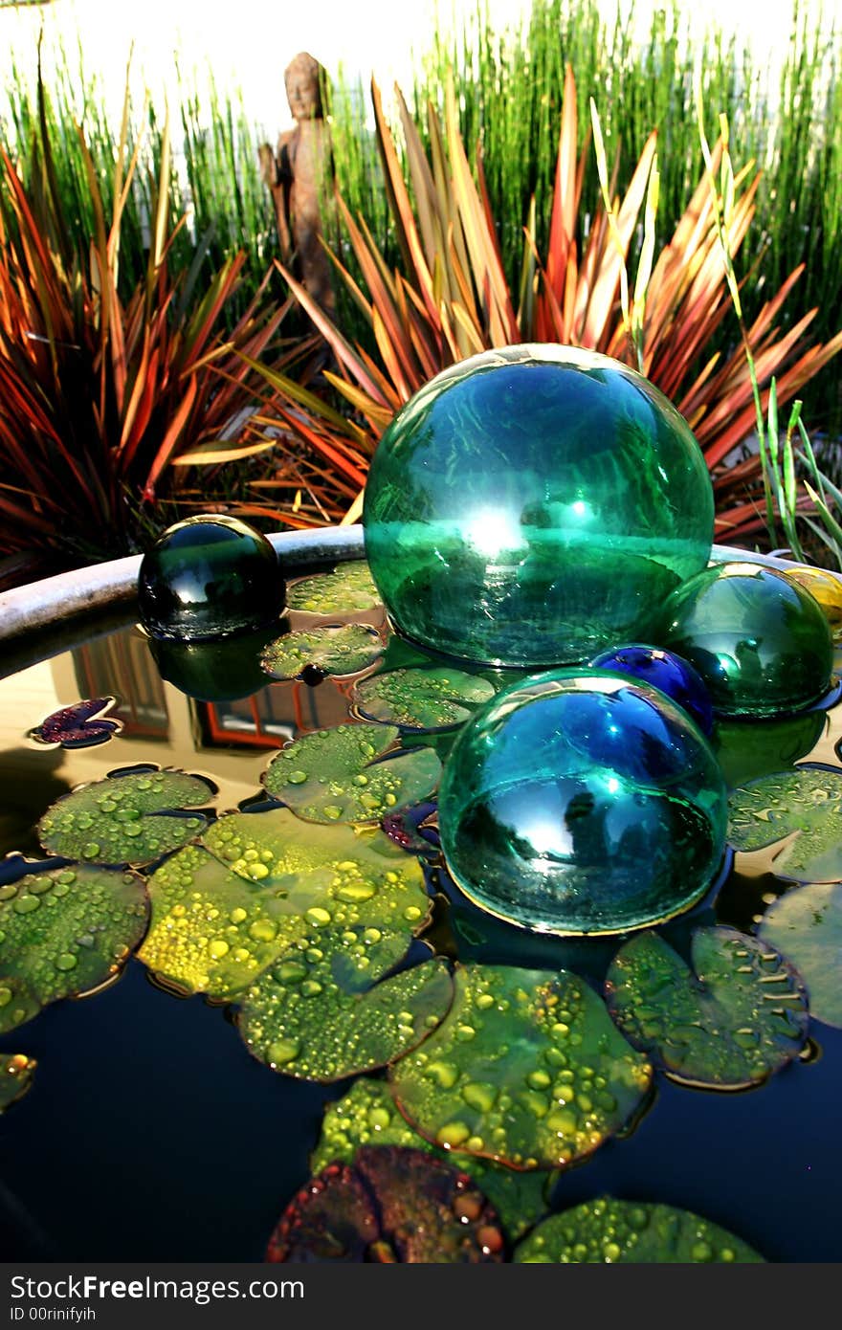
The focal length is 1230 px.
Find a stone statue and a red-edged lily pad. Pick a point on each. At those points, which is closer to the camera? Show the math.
Stone statue: at (302, 178), depth ≈ 256.4 cm
Red-edged lily pad: at (388, 1213), depth ≈ 54.5 cm
Depths: 54.5 < 256.4
Closer: red-edged lily pad
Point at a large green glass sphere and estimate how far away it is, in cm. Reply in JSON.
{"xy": [534, 507], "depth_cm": 88.0}
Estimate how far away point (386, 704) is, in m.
0.908
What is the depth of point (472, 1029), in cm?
62.2
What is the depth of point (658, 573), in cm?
92.4
